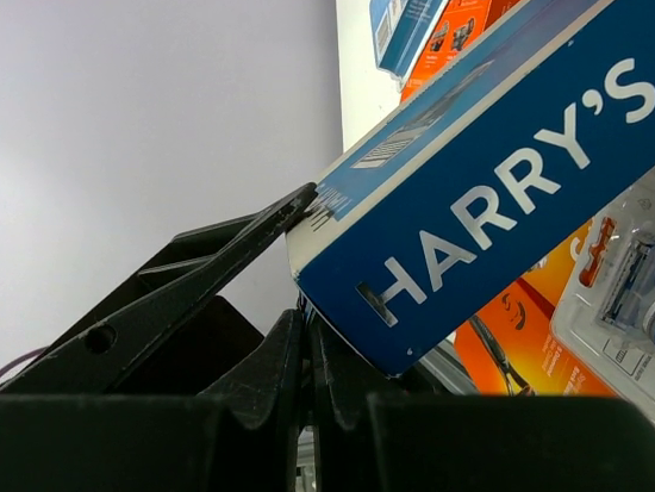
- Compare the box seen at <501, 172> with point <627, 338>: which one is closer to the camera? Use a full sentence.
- Of the box seen at <501, 172> and point <627, 338>, the one in front from the camera's view is the box seen at <501, 172>.
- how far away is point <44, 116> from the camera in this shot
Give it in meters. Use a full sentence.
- Seen from the camera, point <44, 116> lies at a depth of 0.680 m.
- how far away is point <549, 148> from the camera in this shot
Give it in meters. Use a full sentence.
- Point <549, 148> lies at roughly 0.096 m from the camera.
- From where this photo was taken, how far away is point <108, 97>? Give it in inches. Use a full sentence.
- The z-distance from the camera to point <108, 97> is 27.4 in.
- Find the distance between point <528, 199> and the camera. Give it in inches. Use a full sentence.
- The distance between the lens and point <528, 199> is 3.9 in.
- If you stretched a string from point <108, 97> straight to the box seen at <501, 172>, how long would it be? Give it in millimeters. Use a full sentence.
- The direct distance between point <108, 97> and the box seen at <501, 172> works out to 735 mm.
